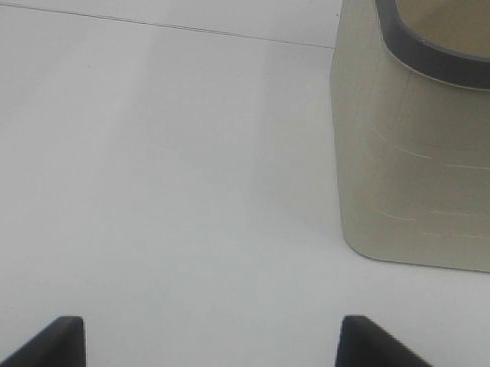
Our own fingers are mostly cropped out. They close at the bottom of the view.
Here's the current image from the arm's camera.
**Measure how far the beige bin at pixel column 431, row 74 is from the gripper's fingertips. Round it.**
around 26 cm

